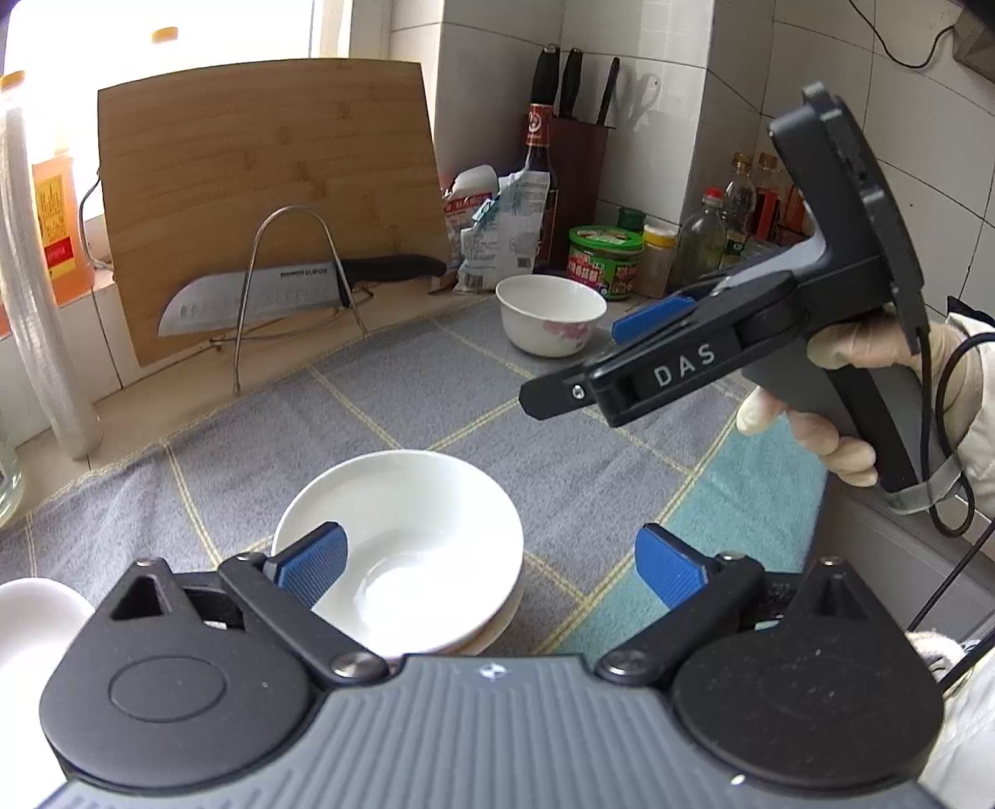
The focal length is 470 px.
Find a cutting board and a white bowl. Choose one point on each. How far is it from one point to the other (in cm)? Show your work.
Cutting board: pixel (205, 150), depth ~ 29.2 cm
White bowl: pixel (564, 324), depth ~ 40.8 cm
Gap in the image plane ~ 34.4 cm
Depth gap = 40.8 - 29.2 = 11.6 cm
Distance = sqrt(gap in the image plane**2 + depth gap**2) = sqrt(34.4**2 + 11.6**2) = 36.3 cm
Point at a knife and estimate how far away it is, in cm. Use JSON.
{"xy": [205, 304], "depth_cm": 32.7}
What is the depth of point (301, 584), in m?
0.11
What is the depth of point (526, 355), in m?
0.46
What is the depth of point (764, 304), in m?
0.12
